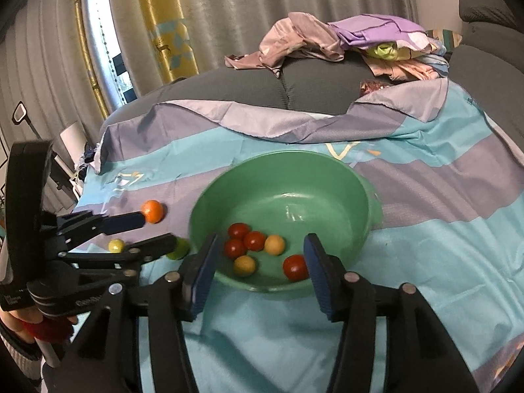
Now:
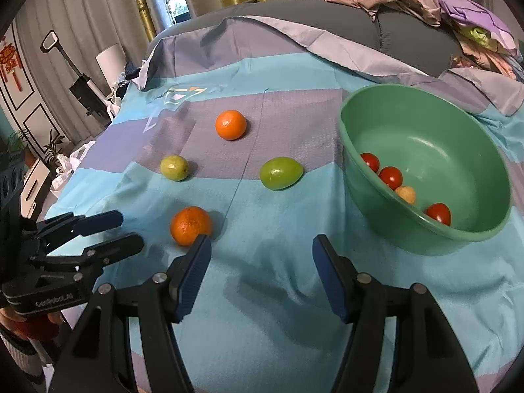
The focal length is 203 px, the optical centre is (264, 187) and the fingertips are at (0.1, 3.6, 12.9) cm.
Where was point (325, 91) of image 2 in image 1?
[218, 170]
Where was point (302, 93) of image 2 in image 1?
[202, 175]
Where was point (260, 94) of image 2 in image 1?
[172, 181]
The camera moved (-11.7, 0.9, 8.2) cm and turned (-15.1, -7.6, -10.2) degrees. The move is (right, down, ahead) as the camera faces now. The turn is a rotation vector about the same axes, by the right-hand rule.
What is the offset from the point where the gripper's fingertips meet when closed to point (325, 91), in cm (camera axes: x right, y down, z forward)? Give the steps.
In image 1: (218, 170)
Lens distortion: too large to triangulate
Depth: about 27.9 cm
Right of the camera: about 9.5 cm
Down from the camera: about -14.9 cm
From the fingertips = (right, down, depth) - fingertips = (9.5, -14.9, 27.9) - (0.1, 3.6, 12.9) = (9.4, -18.5, 15.0) cm
If I closed now, would that point be between the fingertips? no
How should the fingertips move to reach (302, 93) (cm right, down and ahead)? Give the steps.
In image 1: (202, 175)
Lens distortion: too large to triangulate
Depth: about 29.0 cm
Right of the camera: about 6.0 cm
Down from the camera: about -14.8 cm
From the fingertips = (right, down, depth) - fingertips = (6.0, -14.8, 29.0) - (0.1, 3.6, 12.9) = (5.9, -18.4, 16.1) cm
If I closed now, would that point be between the fingertips? no
